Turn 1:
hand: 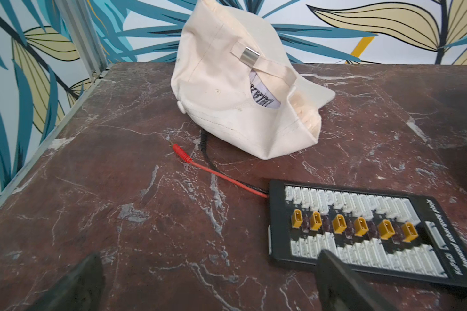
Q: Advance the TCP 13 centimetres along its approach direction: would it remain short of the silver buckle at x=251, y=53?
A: yes
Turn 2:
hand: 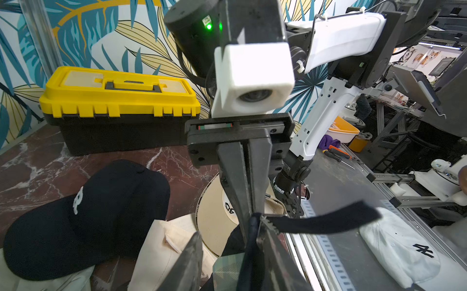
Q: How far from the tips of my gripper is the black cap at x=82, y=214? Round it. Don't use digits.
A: thirty-two centimetres
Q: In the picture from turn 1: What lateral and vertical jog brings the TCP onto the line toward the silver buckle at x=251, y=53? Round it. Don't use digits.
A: six centimetres to the right; five centimetres up
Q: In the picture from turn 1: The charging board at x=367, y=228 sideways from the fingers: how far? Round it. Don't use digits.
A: thirteen centimetres to the right
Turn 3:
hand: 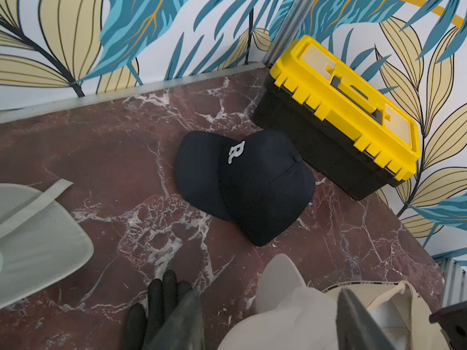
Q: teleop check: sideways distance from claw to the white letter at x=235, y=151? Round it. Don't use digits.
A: six centimetres to the left
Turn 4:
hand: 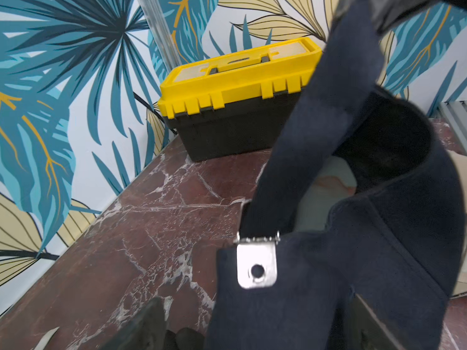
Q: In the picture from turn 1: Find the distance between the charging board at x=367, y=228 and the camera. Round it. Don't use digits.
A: seventeen centimetres
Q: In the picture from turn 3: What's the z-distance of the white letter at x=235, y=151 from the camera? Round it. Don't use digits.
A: forty-six centimetres
